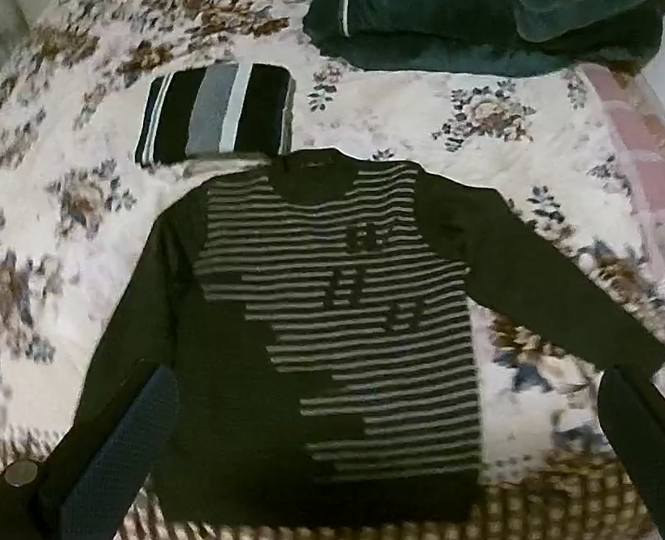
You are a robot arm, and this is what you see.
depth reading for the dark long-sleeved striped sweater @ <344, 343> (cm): 71.6
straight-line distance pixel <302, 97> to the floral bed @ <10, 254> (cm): 69.4
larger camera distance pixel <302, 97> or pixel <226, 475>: pixel <302, 97>
